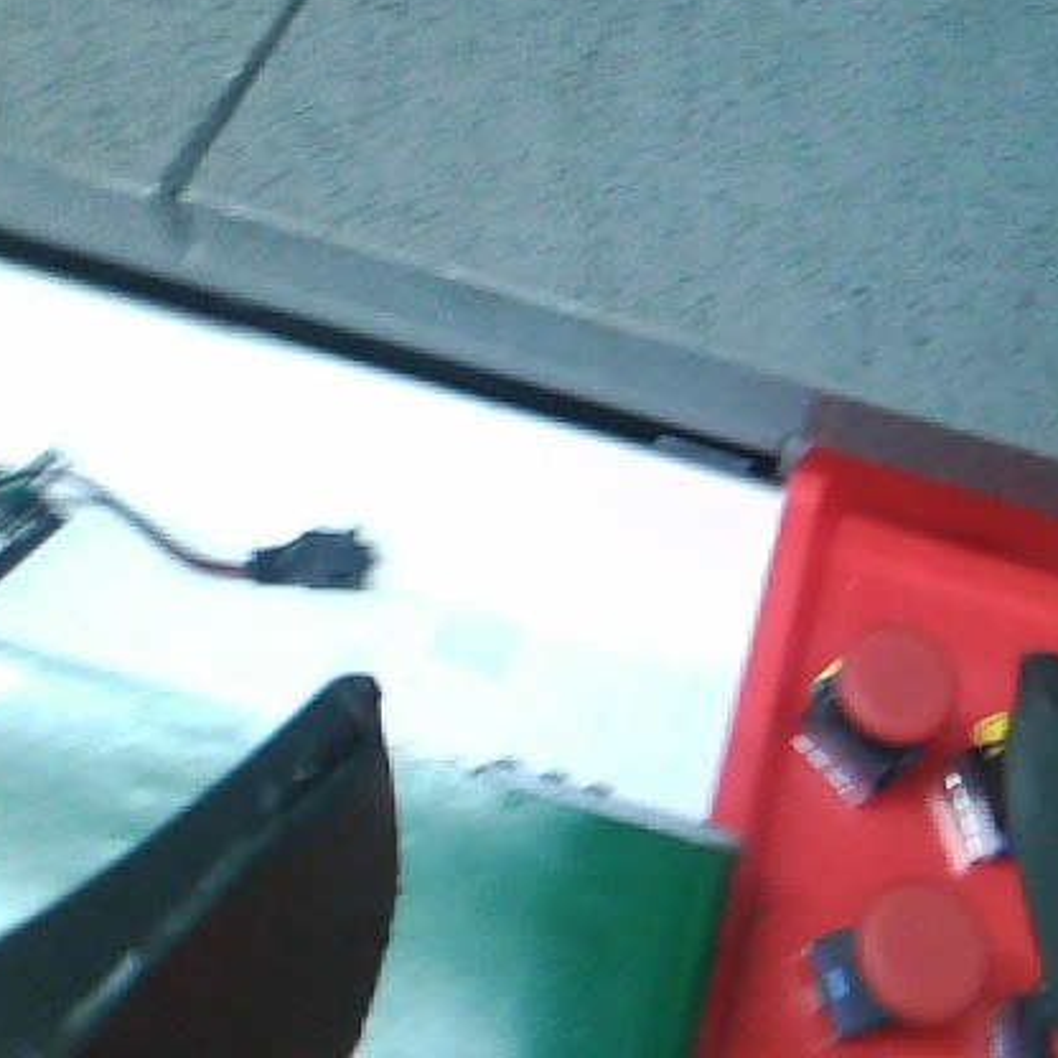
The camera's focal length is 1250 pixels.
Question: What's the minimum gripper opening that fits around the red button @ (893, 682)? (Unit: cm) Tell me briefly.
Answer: Maybe 3.5 cm.

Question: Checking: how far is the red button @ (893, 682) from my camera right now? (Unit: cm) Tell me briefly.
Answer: 38.5 cm, roughly.

